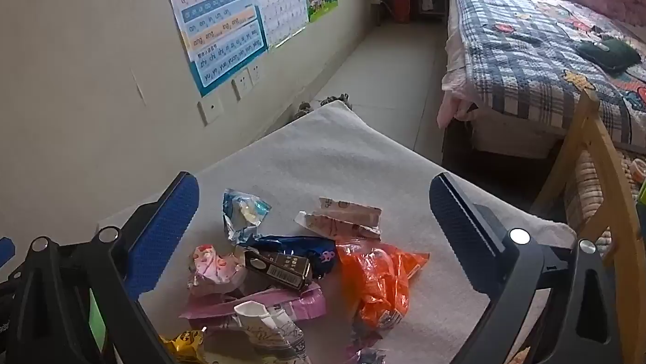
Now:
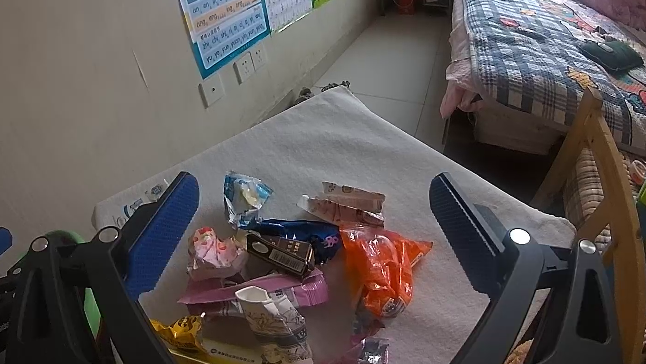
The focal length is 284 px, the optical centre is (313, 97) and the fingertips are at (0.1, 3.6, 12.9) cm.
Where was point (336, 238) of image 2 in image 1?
[333, 253]
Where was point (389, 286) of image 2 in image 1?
[385, 298]
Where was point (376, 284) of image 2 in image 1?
[372, 296]
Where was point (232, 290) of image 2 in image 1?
[231, 305]
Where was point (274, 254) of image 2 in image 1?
[271, 270]
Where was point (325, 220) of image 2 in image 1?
[322, 235]
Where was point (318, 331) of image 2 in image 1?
[316, 343]
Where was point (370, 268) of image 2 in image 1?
[366, 282]
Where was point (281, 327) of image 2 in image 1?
[279, 340]
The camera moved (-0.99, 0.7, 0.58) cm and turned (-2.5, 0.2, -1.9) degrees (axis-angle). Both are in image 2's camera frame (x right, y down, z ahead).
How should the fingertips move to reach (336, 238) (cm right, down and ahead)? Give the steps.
Same point in image 1: (333, 253)
Lens distortion: too large to triangulate
Depth ~ 29.4 cm
Right of the camera ~ 2.6 cm
Down from the camera ~ 16.0 cm
From the fingertips = (right, down, depth) - fingertips = (2.6, 16.0, 29.4) - (0.1, 3.6, 12.9) = (2.5, 12.4, 16.5) cm
Would the fingertips close on that exact spot? no
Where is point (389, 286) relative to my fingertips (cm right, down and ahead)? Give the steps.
Same point in image 1: (385, 298)
Lens distortion: too large to triangulate
Depth ~ 21.7 cm
Right of the camera ~ 7.1 cm
Down from the camera ~ 17.7 cm
From the fingertips = (right, down, depth) - fingertips = (7.1, 17.7, 21.7) - (0.1, 3.6, 12.9) = (7.0, 14.1, 8.8) cm
Would the fingertips close on that exact spot? no
